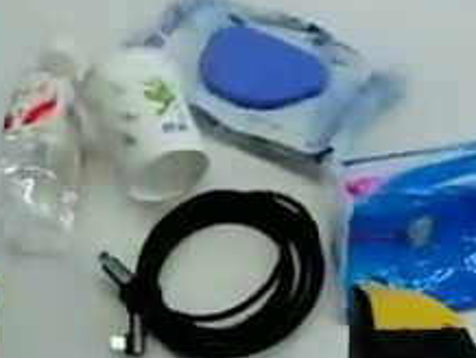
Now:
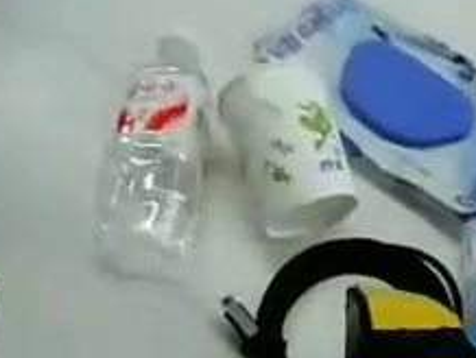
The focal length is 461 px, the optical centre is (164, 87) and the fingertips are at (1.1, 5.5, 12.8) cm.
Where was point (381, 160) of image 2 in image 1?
[233, 123]
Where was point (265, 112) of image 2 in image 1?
[114, 92]
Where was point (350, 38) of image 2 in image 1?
[208, 28]
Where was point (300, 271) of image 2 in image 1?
[172, 227]
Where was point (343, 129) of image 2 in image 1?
[197, 103]
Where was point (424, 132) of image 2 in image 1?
[276, 93]
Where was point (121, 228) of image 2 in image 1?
[13, 212]
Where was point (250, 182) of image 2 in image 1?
[112, 156]
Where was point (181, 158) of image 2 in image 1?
[52, 143]
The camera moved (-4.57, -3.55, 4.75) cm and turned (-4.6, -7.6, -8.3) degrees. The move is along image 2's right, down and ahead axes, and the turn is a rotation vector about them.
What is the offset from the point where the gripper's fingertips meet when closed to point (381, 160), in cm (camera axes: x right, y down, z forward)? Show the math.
Same point in image 1: (233, 123)
Lens distortion: too large to triangulate
Depth by eye ≈ 25.7 cm
Right of the camera ≈ 13.2 cm
Down from the camera ≈ 4.4 cm
Offset = (right, down, depth) - fingertips = (13.2, 4.4, 25.7) - (1.1, 5.5, 12.8) = (12.1, -1.1, 12.9) cm
Between the fingers? no
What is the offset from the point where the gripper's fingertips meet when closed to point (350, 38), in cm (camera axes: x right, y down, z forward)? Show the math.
Same point in image 1: (208, 28)
Lens distortion: too large to triangulate
Depth by eye ≈ 34.1 cm
Right of the camera ≈ 14.6 cm
Down from the camera ≈ -3.9 cm
Offset = (right, down, depth) - fingertips = (14.6, -3.9, 34.1) - (1.1, 5.5, 12.8) = (13.5, -9.4, 21.3) cm
Between the fingers? no
